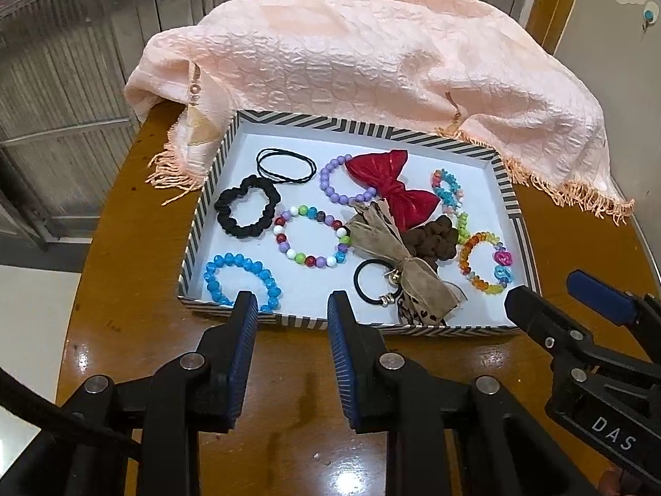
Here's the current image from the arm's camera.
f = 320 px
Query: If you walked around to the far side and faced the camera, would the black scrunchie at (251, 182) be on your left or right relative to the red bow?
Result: right
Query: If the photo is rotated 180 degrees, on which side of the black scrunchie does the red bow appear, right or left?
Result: left
